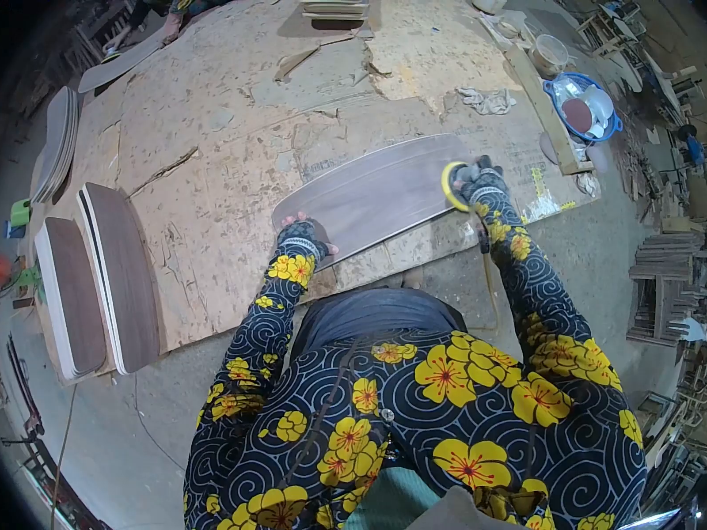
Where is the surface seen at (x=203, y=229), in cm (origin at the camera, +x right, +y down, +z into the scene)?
(-37.1, -9.1, 59.7)

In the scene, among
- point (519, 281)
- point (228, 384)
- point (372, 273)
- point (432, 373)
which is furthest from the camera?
point (372, 273)

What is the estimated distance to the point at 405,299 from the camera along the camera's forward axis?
433 millimetres

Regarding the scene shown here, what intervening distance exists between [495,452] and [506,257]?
338mm

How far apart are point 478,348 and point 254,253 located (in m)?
0.523

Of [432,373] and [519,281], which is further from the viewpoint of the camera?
[519,281]

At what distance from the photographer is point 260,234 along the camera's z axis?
60.8cm

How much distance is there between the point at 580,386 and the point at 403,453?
0.571ft

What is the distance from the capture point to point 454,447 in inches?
6.43

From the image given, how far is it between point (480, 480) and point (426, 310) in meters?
0.301

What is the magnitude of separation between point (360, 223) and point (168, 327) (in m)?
0.573

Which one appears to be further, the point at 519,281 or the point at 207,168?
the point at 207,168

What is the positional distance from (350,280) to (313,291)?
9.0 cm

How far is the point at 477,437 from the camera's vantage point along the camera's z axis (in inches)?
6.52

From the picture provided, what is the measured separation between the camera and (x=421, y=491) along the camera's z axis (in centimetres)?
13.8

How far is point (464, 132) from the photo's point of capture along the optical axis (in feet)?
2.056

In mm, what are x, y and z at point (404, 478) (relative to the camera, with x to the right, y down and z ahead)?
(33, 155, 150)

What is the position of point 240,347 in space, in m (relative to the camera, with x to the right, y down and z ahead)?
(-0.169, 0.119, 0.365)

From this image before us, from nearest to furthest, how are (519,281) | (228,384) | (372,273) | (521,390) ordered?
1. (521,390)
2. (228,384)
3. (519,281)
4. (372,273)

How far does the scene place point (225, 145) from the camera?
592mm

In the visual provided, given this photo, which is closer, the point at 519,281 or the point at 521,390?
the point at 521,390

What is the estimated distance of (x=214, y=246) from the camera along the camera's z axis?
0.602 metres

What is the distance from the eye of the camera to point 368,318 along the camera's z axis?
39.0cm
